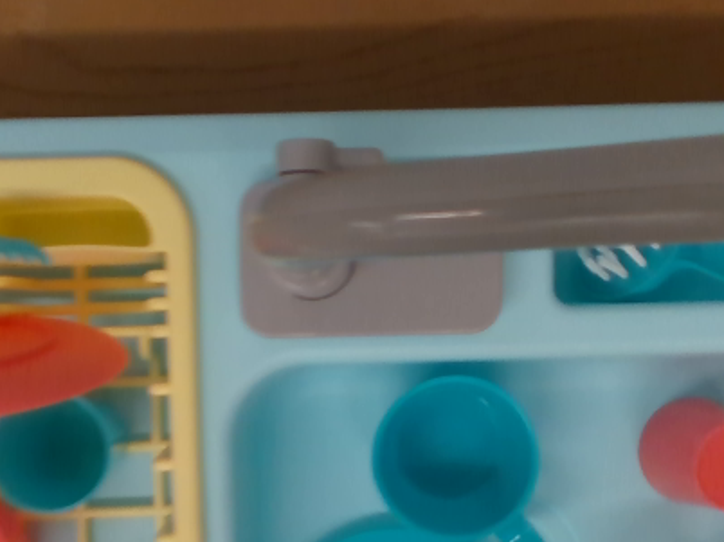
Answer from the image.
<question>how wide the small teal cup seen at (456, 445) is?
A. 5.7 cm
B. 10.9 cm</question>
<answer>A</answer>
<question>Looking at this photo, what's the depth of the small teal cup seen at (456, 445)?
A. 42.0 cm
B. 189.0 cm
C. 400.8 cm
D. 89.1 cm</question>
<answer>A</answer>
